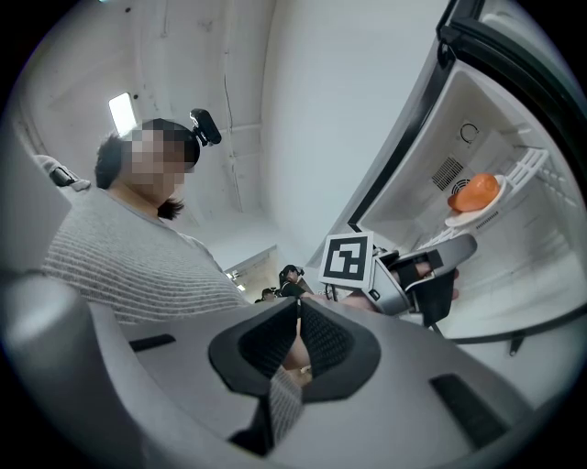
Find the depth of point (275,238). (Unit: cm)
239.4

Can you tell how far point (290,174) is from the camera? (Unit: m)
1.530

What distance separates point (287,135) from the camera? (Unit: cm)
125.0

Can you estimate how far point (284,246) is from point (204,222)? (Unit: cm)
156.3

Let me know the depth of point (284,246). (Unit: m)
2.339

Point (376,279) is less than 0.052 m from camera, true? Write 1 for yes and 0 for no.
0

